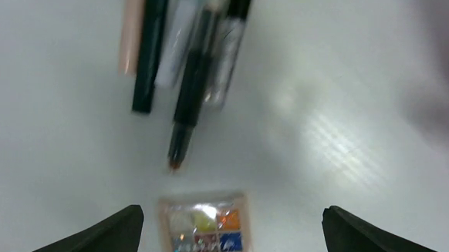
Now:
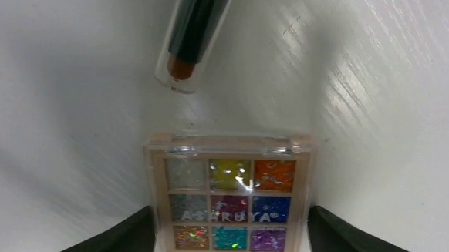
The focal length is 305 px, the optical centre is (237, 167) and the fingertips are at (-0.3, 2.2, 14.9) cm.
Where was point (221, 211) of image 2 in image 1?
[201, 245]
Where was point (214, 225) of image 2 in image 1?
out of view
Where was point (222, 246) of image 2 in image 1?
out of view
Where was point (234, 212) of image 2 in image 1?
[209, 245]
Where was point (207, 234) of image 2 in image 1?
out of view
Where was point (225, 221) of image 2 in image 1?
[204, 251]
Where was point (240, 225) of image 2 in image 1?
out of view
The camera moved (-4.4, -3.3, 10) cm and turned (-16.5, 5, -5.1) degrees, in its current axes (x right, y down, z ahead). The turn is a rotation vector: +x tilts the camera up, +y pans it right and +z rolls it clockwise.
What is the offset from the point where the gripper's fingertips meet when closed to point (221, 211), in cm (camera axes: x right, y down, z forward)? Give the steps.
In image 1: (201, 245)
Lens distortion: small
With the camera's turn undone = (201, 245) rotated by (16.5, -5, 5.1) degrees = (172, 151)
Shift in y = 151 - 211 = -60 px
Pixels from centre = 151 - 167 = -16 px
Depth = (focal length * move down - pixels from centre * move ahead) / shift = (305 * (-3.3) - (-16) * 10) / (-60) = (-1006.5 - (-160)) / (-60) = -846.5 / (-60) = 14.1 cm
Right of the camera = (x - centre x) * depth / focal length = (221 - 237) * 14.1 / 305 = -0.7 cm
Down from the camera = (y - centre y) * depth / focal length = (211 - 167) * 14.1 / 305 = 2.0 cm
From the fingertips = (right, down, depth) - fingertips = (-0.7, 2.0, 14.1) - (-0.3, 2.2, 14.9) = (-0.4, -0.2, -0.8) cm
If I closed now, would that point be between the fingertips? yes
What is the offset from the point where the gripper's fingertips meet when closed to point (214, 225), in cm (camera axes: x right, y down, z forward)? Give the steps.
In image 1: out of view, so can't triangulate
Depth by eye: about 14.8 cm
Right of the camera = (x - centre x) * depth / focal length = (214 - 237) * 14.8 / 305 = -1.1 cm
Down from the camera = (y - centre y) * depth / focal length = (225 - 167) * 14.8 / 305 = 2.8 cm
From the fingertips = (right, down, depth) - fingertips = (-1.1, 2.8, 14.8) - (-0.3, 2.2, 14.9) = (-0.8, 0.6, -0.1) cm
If I closed now, would that point be between the fingertips? yes
